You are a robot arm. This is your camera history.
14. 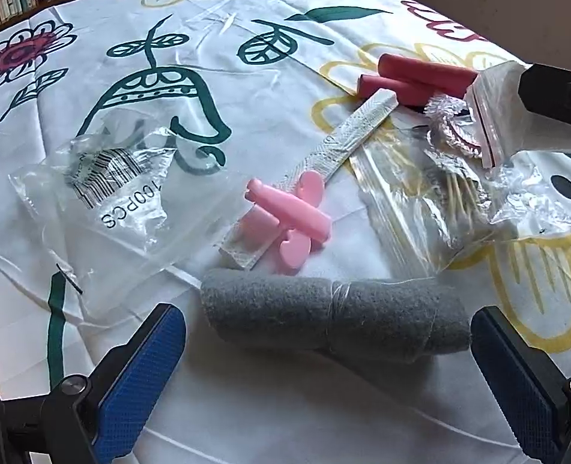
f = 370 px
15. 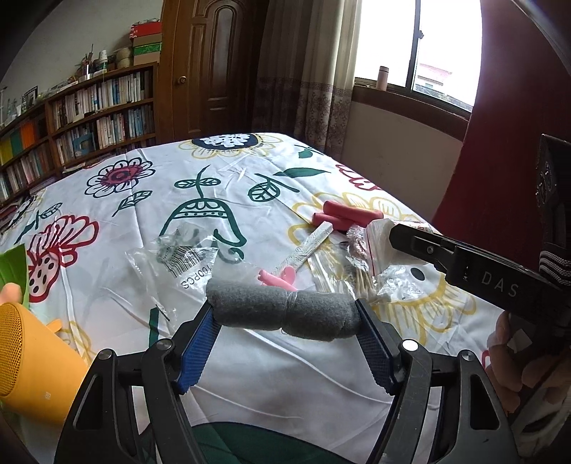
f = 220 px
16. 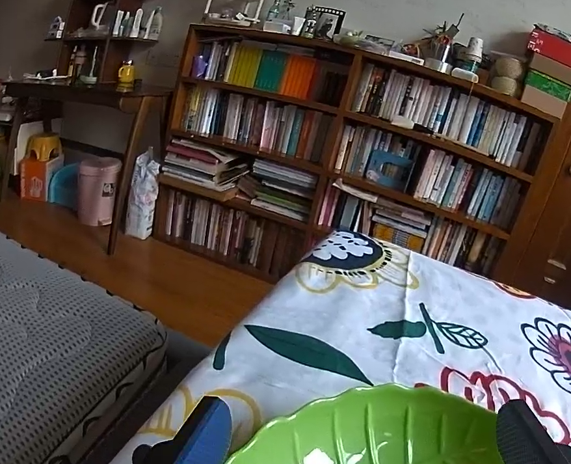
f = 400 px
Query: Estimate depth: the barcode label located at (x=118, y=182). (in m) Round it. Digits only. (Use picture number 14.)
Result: 0.15
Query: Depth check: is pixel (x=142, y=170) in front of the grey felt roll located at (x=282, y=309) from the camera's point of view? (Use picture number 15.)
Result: No
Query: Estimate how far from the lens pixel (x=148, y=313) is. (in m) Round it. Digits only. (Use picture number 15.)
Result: 0.15
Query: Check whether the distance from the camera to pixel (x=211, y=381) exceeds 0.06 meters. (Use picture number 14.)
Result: Yes
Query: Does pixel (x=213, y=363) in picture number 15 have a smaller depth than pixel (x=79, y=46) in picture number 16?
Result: Yes
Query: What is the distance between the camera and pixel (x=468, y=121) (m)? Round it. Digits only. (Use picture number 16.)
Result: 1.41
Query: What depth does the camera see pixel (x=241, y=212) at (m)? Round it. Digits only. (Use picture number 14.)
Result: 0.16
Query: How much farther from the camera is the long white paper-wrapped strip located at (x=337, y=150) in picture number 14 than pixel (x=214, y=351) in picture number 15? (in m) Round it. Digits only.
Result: 0.03
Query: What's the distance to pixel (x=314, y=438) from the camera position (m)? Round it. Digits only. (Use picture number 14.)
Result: 0.11
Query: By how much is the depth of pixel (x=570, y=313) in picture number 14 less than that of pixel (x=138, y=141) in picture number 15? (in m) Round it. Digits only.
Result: 1.01
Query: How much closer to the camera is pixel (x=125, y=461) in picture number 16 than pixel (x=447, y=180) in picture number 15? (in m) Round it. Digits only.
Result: 0.64
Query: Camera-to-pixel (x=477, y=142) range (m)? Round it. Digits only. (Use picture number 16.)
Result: 1.42
